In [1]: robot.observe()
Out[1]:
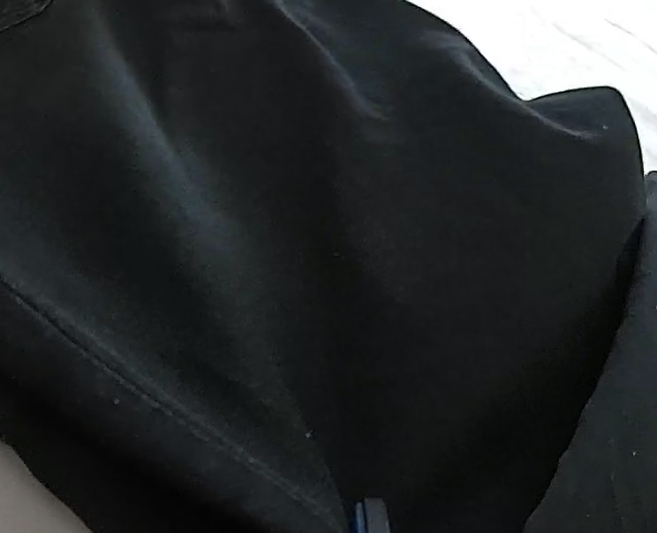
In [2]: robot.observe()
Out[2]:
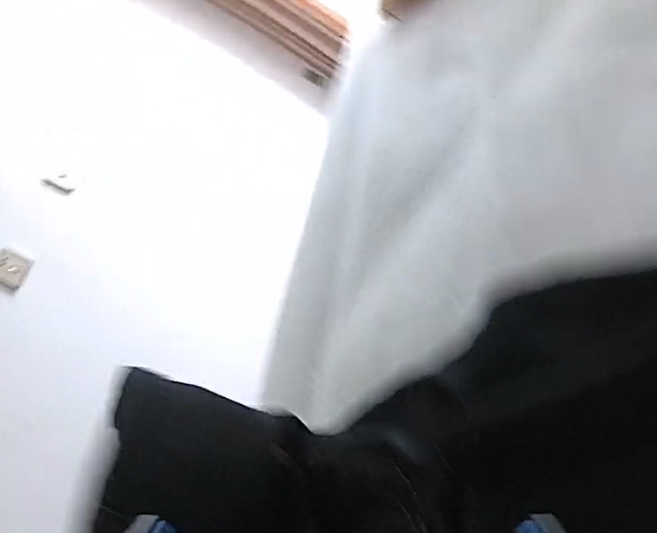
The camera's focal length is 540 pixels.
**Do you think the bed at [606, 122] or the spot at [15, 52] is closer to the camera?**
bed at [606, 122]

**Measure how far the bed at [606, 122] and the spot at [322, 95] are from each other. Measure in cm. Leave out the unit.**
215.9

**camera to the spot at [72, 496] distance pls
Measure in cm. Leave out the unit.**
97.3

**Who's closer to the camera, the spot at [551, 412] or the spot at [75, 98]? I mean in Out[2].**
spot at [551, 412]

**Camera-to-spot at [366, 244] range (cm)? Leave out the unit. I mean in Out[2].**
50.3

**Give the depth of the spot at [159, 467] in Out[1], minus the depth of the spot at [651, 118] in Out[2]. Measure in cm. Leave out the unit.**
-19.0

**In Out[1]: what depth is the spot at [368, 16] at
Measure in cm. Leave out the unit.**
21.9

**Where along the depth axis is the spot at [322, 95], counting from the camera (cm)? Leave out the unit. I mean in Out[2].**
236.0

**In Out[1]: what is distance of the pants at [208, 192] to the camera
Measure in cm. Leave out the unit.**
15.4

